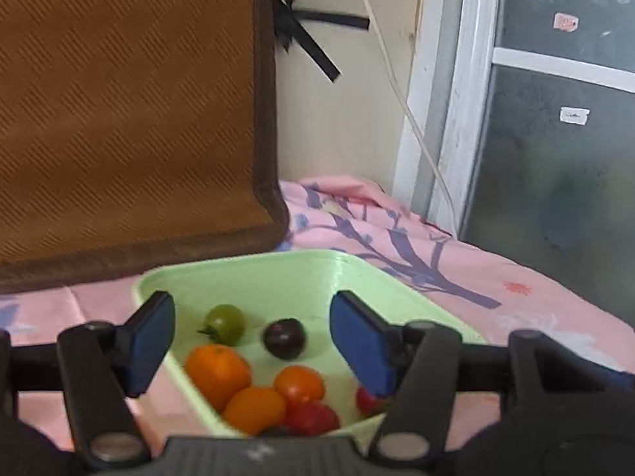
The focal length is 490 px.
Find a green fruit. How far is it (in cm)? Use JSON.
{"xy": [223, 324], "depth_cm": 29.6}
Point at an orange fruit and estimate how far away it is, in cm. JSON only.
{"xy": [213, 368], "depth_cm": 23.7}
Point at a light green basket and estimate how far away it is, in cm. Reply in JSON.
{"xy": [274, 286], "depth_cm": 33.8}
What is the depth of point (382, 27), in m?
0.628
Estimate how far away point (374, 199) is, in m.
0.626
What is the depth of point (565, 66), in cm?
49.3
